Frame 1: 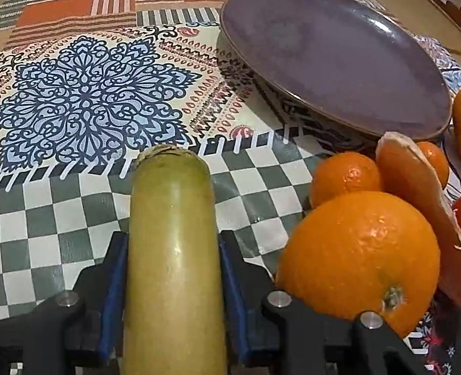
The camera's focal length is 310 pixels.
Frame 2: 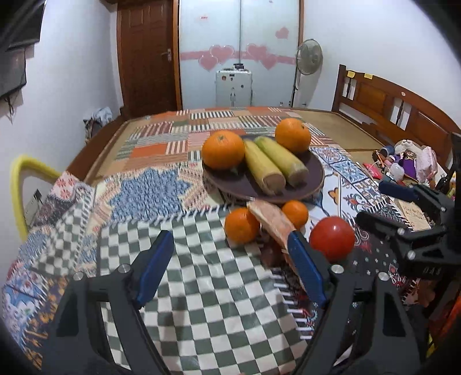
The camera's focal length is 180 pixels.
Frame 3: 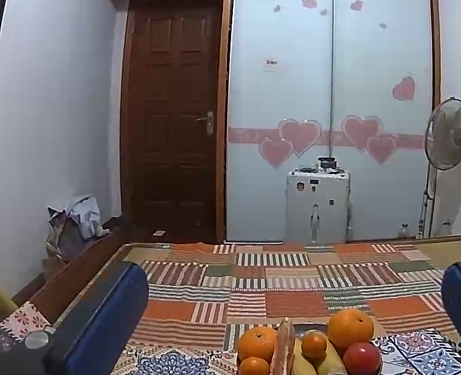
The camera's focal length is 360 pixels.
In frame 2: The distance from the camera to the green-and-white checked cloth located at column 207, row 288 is 143mm.
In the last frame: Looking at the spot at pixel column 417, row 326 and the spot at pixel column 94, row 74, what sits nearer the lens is the spot at pixel column 417, row 326.
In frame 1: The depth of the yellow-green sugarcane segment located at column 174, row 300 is 87mm.
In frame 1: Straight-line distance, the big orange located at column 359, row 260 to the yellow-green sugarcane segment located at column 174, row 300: 56mm.
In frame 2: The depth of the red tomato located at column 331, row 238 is 141mm.
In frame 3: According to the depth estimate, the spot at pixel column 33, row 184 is 1754mm from the camera.
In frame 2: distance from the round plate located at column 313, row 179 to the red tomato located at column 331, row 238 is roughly 125mm
